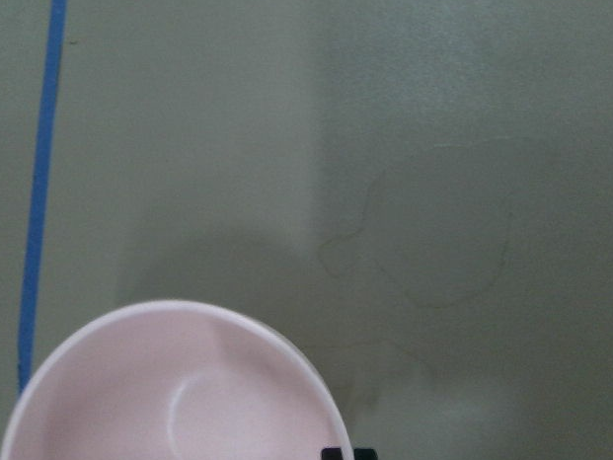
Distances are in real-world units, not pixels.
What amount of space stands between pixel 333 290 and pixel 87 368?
10.6 centimetres

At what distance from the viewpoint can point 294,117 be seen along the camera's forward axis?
0.222m

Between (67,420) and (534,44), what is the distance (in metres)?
0.247

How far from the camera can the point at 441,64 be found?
8.17 inches

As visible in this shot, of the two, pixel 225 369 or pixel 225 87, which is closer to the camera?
pixel 225 369

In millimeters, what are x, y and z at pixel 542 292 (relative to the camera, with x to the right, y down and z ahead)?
(100, 27, 193)

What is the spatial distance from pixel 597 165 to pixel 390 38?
0.107 meters

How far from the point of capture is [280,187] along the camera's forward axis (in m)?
0.221

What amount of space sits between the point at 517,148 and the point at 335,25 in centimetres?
10.3

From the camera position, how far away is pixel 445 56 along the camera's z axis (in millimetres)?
207

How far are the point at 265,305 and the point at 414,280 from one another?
71mm

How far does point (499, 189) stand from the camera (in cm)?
19.9

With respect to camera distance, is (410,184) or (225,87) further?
(225,87)

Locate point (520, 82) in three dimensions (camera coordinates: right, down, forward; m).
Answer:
(0.094, -0.065, 0.199)

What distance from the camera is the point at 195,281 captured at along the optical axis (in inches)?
9.01

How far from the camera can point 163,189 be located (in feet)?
0.772

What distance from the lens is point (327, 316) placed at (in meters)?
0.213

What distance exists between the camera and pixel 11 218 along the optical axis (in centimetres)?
25.7

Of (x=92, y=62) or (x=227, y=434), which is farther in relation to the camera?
(x=92, y=62)

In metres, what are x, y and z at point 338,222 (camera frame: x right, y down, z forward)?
(0.015, -0.003, 0.214)

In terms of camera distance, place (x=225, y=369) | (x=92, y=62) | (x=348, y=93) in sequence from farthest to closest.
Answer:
1. (x=92, y=62)
2. (x=348, y=93)
3. (x=225, y=369)

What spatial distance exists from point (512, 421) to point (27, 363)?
245 millimetres

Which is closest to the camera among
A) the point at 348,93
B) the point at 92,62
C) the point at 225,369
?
the point at 225,369
